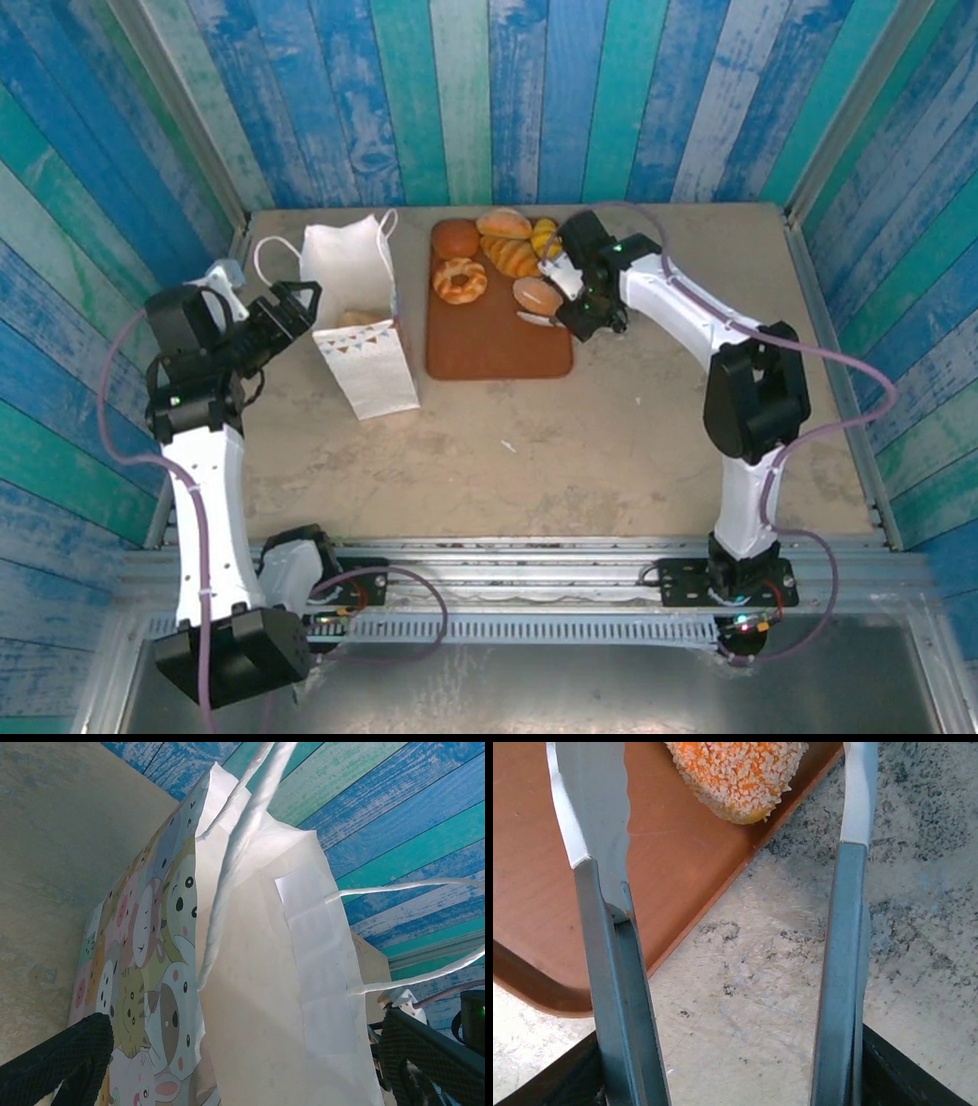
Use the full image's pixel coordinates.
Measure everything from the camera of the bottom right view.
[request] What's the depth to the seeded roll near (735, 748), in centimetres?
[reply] ~12.8 centimetres
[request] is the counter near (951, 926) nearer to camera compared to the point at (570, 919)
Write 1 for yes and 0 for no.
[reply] 0
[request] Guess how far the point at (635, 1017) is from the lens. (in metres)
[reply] ~0.090 metres
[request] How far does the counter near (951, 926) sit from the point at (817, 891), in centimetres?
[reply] ~8.6 centimetres
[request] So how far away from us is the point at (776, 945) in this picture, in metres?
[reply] ~0.196 metres
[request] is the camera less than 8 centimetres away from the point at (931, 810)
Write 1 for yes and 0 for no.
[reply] 0
